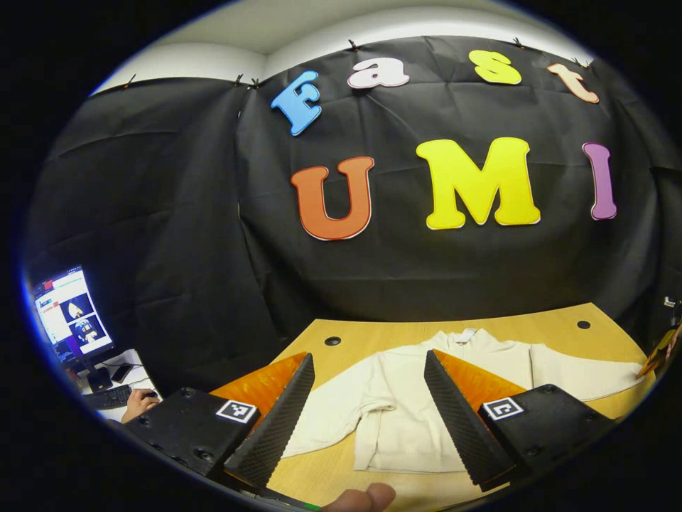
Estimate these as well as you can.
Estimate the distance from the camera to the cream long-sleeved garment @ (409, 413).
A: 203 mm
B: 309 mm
B
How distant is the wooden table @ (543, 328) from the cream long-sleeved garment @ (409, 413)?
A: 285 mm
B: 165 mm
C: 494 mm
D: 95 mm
C
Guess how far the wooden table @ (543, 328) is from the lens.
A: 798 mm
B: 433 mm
B
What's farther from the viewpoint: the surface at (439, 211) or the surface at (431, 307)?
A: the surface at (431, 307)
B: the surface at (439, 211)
A
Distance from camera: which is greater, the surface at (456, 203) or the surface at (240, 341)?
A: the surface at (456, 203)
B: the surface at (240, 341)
B
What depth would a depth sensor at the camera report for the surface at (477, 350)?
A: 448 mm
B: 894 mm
A
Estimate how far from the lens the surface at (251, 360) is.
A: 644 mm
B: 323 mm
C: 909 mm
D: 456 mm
C
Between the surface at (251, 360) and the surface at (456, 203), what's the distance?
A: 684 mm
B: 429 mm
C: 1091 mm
C
